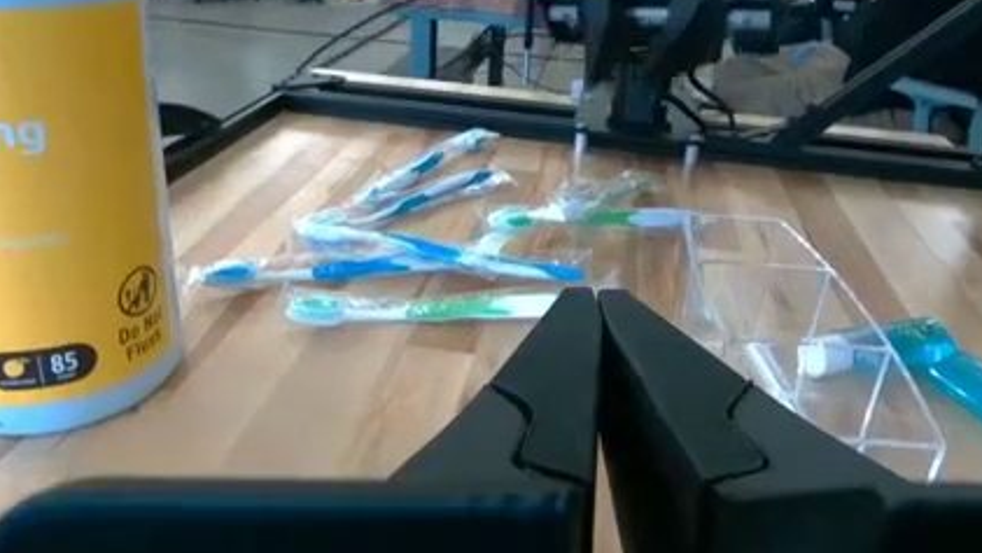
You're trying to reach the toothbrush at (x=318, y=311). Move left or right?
left
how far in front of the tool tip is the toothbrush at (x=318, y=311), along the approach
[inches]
10
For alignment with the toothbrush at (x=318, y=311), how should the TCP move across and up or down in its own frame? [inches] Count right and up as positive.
(-5, -5)
